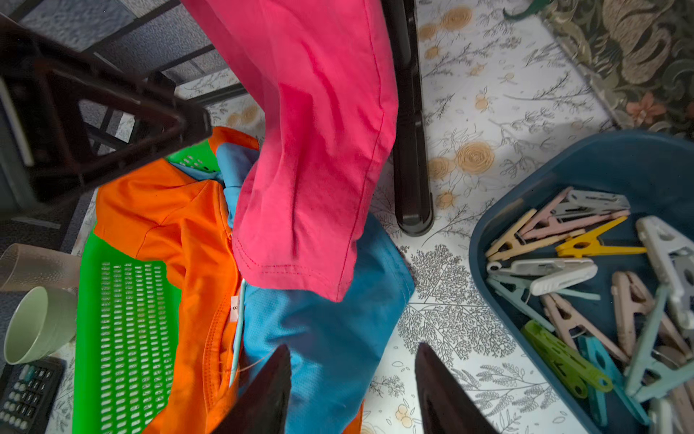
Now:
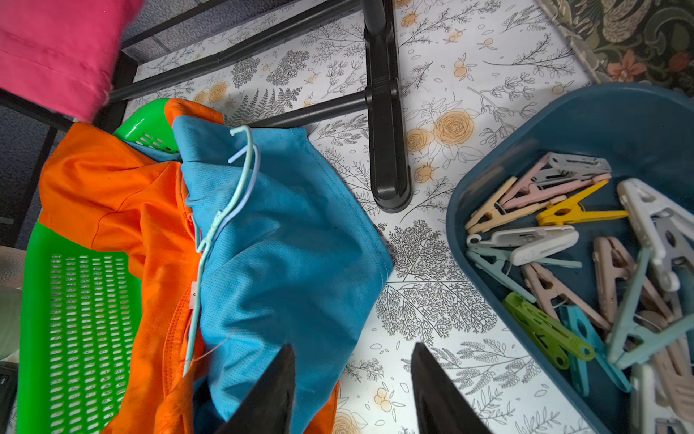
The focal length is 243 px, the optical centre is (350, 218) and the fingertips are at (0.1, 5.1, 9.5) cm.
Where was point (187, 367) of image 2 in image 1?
[233, 377]
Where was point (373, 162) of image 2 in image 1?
[399, 189]
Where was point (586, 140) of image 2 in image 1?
[605, 177]
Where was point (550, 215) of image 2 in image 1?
[569, 247]
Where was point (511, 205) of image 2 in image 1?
[530, 236]
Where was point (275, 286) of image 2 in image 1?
[308, 305]
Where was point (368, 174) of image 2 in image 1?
[392, 198]
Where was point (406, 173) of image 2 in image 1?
[428, 199]
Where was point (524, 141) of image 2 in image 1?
[545, 176]
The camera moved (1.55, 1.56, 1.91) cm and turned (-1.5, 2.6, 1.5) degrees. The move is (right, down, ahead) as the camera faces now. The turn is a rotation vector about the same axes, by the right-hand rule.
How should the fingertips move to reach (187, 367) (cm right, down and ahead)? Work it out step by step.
Match in image 1: (233, 377)
Lens distortion: small
With the camera's turn undone = (233, 377) rotated by (1.5, -2.6, -1.5) degrees = (225, 375)
Shift in x = 225 - 187 = 38 px
Pixels from centre = 225 - 350 = -125 px
Depth = (focal length · move right - pixels from centre · move ahead) / shift = (243 · 1.55 - (-125) · 1.91) / 38 = (376.65 - (-238.75)) / 38 = 615.4 / 38 = 16.2 cm
Right of the camera ≈ -10.9 cm
Down from the camera ≈ 9.3 cm
Offset = (right, down, depth) - fingertips = (-10.9, 9.3, 16.2) - (0.1, 5.1, 9.5) = (-11.0, 4.2, 6.7) cm
Is that point where the fingertips would close? no
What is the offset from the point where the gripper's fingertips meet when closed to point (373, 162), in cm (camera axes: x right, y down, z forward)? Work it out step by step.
Match in image 1: (399, 189)
Lens distortion: small, but non-square pixels can throw off triangulation
Depth by eye ≈ 23.9 cm
Right of the camera ≈ 2.3 cm
Down from the camera ≈ -5.1 cm
Offset = (right, down, depth) - fingertips = (2.3, -5.1, 23.9) - (0.1, 5.1, 9.5) = (2.2, -10.2, 14.4) cm
Is that point where the fingertips would close? no
